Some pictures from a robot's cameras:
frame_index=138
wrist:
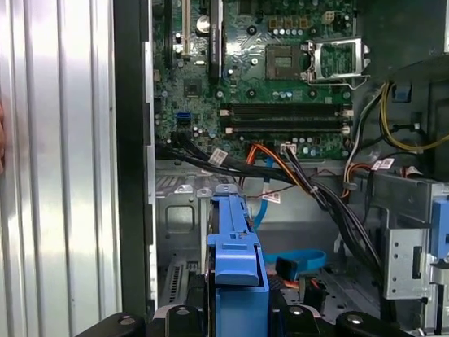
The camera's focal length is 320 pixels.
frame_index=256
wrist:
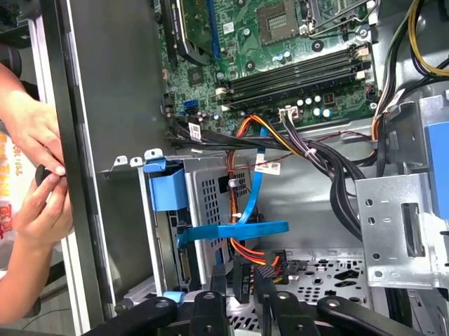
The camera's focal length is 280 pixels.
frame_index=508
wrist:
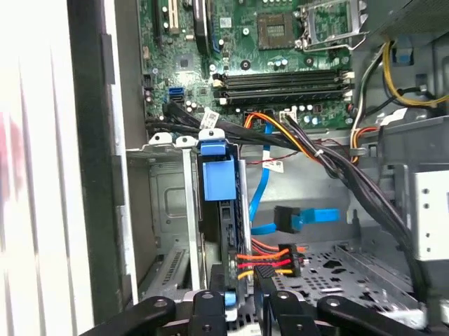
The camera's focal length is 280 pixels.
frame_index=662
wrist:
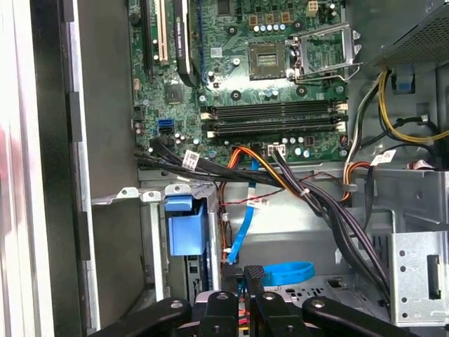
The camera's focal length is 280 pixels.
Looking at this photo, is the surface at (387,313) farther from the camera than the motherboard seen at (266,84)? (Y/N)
N.
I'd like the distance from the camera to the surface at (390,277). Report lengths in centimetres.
Approximately 17.8 centimetres.
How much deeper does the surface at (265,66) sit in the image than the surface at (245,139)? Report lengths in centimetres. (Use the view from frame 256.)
Approximately 4.9 centimetres.
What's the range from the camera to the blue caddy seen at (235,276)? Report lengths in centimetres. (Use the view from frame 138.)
Approximately 12.7 centimetres.
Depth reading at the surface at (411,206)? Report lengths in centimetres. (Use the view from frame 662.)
Approximately 20.7 centimetres.
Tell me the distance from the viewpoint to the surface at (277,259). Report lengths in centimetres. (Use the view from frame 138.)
Approximately 23.7 centimetres.
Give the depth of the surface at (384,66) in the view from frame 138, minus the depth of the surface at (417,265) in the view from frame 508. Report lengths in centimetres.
13.7 centimetres.
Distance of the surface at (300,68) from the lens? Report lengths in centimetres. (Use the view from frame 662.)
Approximately 31.0 centimetres.
